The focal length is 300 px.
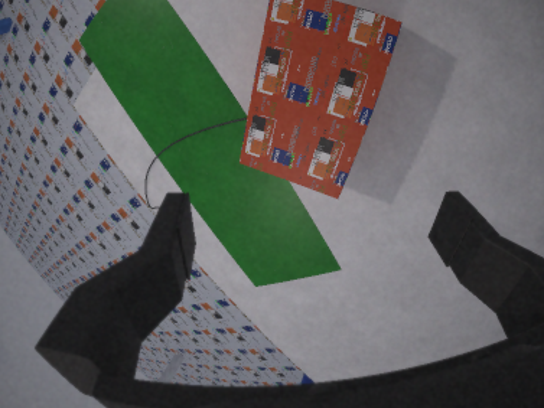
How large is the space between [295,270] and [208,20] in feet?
1.53

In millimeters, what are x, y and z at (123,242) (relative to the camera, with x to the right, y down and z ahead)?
(-1061, 285, 1974)

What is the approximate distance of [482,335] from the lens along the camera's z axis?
0.53m

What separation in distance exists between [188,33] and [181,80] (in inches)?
3.01

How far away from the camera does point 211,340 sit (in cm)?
238.1

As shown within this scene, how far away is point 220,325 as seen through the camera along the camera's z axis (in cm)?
215.6

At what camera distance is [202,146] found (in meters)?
0.49

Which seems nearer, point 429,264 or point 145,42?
point 145,42

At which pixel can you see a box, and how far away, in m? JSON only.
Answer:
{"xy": [315, 88], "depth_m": 0.305}

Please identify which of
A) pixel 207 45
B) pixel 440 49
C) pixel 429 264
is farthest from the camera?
pixel 429 264

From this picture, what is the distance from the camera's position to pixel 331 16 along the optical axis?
25.7 centimetres

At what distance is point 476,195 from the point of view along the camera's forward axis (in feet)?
1.26

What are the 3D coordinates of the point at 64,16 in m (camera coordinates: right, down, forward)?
(-1.064, -0.985, 1.091)

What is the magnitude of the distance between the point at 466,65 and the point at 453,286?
1.268 ft

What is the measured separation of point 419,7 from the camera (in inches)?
11.04

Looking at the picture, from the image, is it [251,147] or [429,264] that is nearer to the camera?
[251,147]

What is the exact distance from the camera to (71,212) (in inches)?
80.10

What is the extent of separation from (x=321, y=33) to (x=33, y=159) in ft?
8.20
